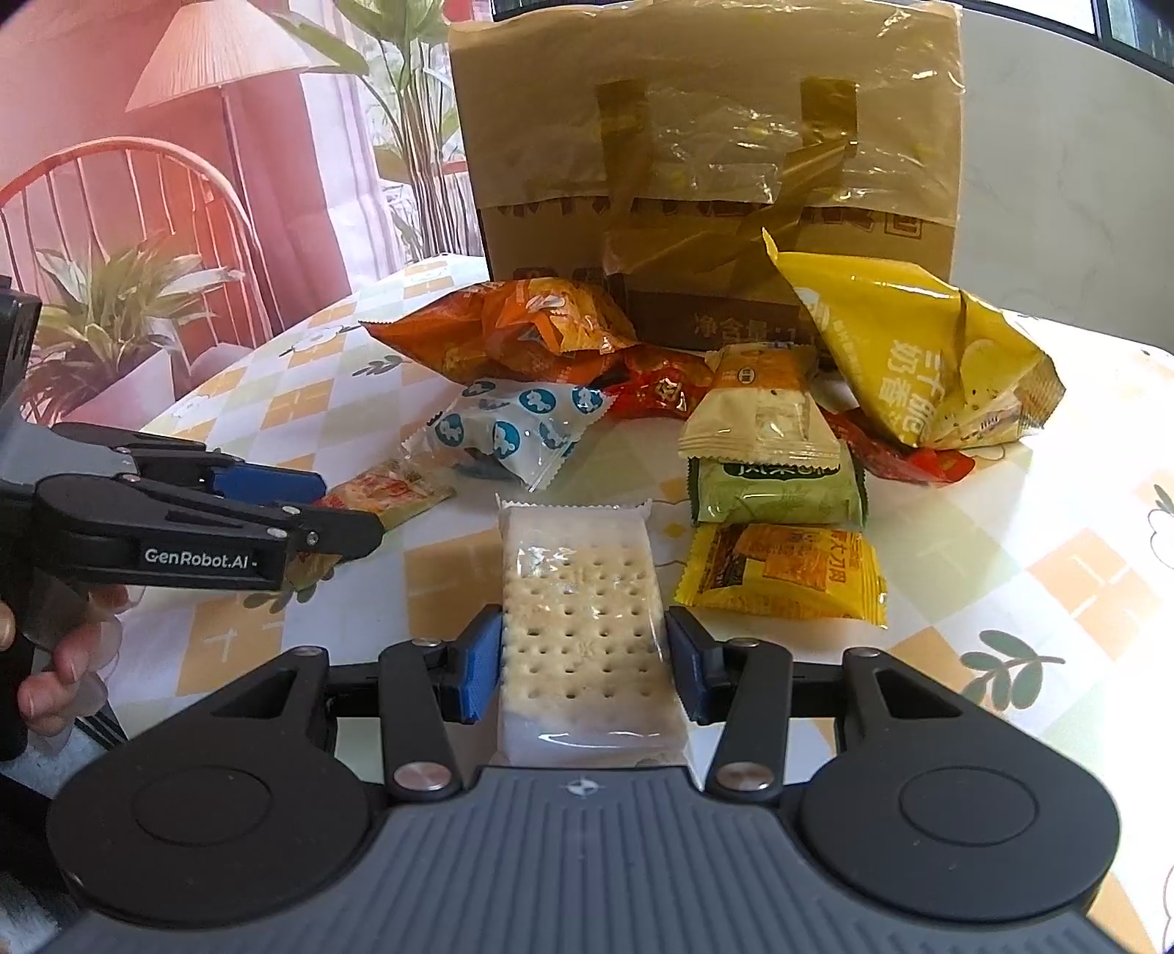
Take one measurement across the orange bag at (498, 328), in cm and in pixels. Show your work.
Real size ≈ 4.9 cm
Endpoints: (498, 378), (499, 281)
Size in pixels = sqrt((499 - 498)^2 + (378 - 281)^2) = 97 px
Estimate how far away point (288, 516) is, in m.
0.169
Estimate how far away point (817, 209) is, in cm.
23.7
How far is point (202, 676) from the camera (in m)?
0.175
